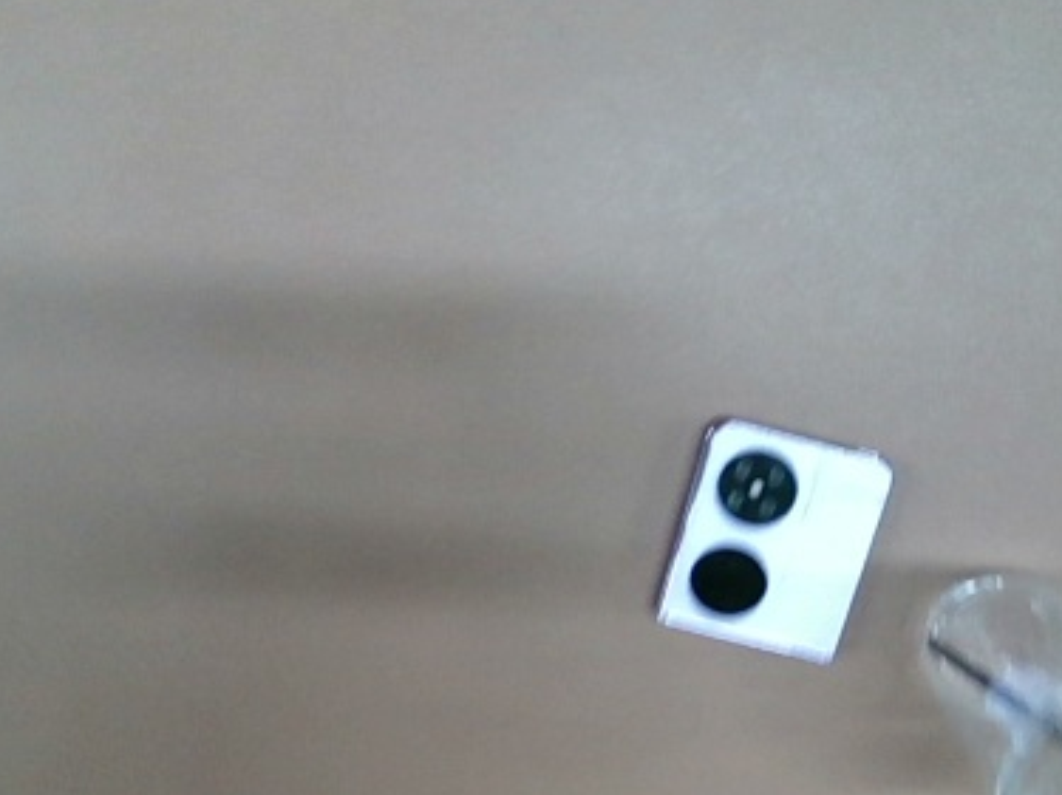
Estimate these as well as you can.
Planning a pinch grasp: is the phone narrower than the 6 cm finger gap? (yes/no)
no
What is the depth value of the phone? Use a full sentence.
The camera sees the phone at a depth of 43.9 cm.
